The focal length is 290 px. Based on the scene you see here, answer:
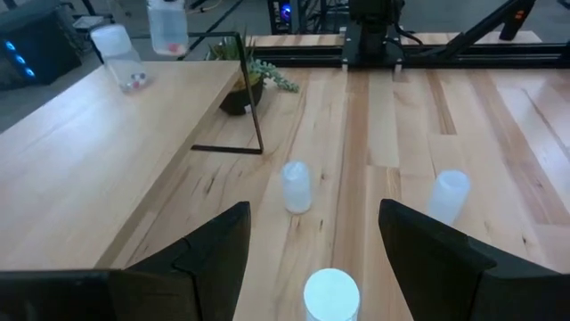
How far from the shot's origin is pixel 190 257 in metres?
0.064

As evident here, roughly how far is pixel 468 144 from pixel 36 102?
11.003 ft

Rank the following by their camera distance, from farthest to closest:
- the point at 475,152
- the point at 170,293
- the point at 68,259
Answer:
the point at 475,152
the point at 68,259
the point at 170,293

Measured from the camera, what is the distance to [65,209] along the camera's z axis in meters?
0.201

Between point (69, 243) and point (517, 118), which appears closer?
point (69, 243)

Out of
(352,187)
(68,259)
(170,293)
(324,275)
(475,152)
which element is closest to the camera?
(170,293)

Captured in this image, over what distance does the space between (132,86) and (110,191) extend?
0.160m

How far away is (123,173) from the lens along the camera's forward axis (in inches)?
8.75

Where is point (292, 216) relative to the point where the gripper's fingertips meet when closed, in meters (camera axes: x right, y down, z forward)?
(-0.004, 0.046, 0.251)

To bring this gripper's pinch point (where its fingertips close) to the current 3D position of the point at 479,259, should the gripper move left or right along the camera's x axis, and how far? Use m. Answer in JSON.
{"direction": "right", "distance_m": 0.032}

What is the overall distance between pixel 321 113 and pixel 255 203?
8.70 inches

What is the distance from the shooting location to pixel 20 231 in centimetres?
19.0

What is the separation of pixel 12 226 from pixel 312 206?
27.9 centimetres

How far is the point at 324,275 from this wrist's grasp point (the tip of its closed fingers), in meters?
0.121

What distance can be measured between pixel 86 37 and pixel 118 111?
3918 millimetres

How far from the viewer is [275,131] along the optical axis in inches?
19.22

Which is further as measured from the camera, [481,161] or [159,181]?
[481,161]

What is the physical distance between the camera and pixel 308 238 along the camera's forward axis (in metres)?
0.335

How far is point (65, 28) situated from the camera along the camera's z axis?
2.937 m

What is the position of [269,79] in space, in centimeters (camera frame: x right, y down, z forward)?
(-3.9, -18.1, 62.2)

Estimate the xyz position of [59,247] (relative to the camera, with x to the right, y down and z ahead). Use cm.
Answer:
(-14.3, 5.2, 17.8)

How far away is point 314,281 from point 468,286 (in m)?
0.162

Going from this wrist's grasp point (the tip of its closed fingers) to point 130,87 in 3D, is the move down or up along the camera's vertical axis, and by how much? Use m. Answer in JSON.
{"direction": "up", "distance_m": 0.104}

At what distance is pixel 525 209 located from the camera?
1.098 ft

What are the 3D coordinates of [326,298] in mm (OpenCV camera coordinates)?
(27, 94, 201)

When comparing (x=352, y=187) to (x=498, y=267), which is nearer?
(x=498, y=267)

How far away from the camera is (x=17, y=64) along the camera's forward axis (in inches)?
106.33
